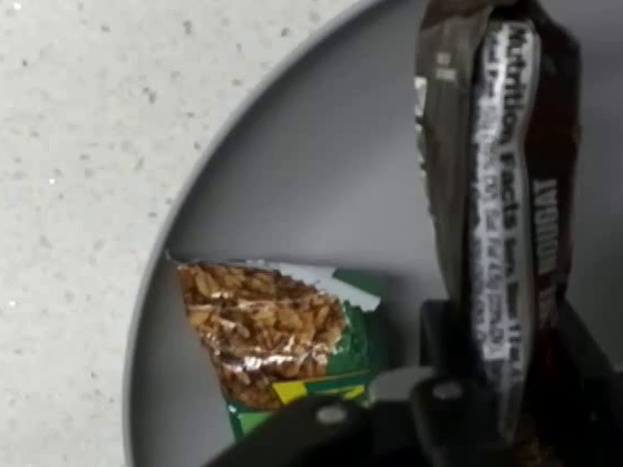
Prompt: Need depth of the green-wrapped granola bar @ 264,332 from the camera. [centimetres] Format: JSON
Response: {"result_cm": 20.3}

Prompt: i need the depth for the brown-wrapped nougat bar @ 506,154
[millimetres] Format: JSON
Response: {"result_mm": 130}

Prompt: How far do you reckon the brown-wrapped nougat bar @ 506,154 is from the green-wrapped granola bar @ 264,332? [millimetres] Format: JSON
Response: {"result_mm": 92}

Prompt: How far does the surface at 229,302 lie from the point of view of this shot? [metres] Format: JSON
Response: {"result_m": 0.207}

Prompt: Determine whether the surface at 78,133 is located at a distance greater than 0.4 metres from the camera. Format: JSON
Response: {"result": false}

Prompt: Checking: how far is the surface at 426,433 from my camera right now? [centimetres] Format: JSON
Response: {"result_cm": 11.6}

